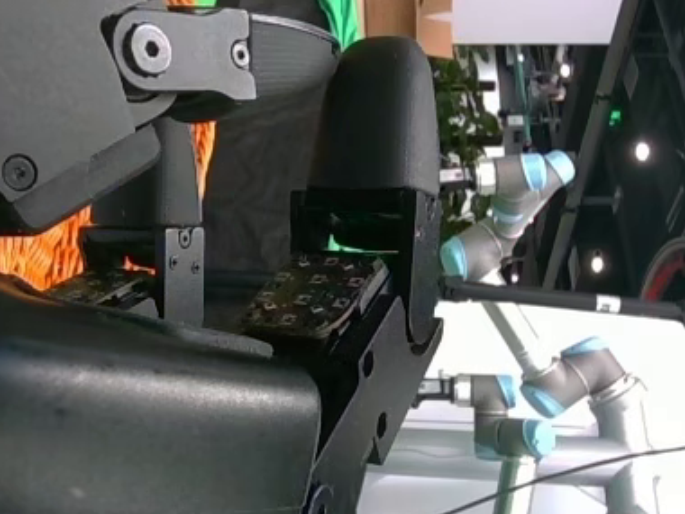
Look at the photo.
- So which is further, point (352, 31) or point (462, 404)?
= point (462, 404)
- need distance point (518, 311) to point (521, 145)
Answer in metres. Just the number.
= 2.80
- Point (518, 462): more than 3.5 meters from the lens or not? Return a boolean.
= False
- Relative to the camera, is point (518, 311) nearer than point (512, 498)? Return a boolean.
= False
